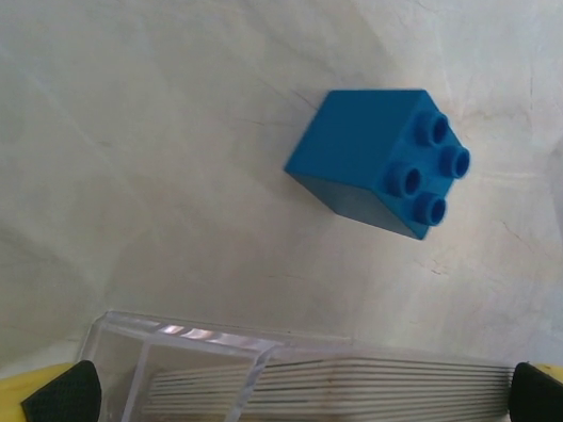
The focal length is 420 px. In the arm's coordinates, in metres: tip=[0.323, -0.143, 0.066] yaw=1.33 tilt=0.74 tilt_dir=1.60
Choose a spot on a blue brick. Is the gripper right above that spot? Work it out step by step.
Blue brick: at (376, 163)
Where the gripper would land: (304, 386)
Offset right in the picture ~ 0.034 m
Offset up in the picture ~ 0.044 m
Picture right, in the arm's axes = (cos(yaw), sin(yaw)) = (cos(1.33), sin(1.33)) = (0.238, 0.971)
Picture up, in the arm's axes = (-sin(yaw), cos(yaw)) = (-0.971, 0.238)
Move = offset right * picture right + offset up * picture up = 0.034 * (0.238, 0.971) + 0.044 * (-0.971, 0.238) = (-0.035, 0.043) m
Target = tip + move = (0.323, -0.143) + (-0.035, 0.043) = (0.288, -0.100) m
Length of the move = sqrt((-0.035)**2 + 0.043**2) = 0.055 m
Lined up (within 0.02 m)? 0.055 >= 0.02, so no
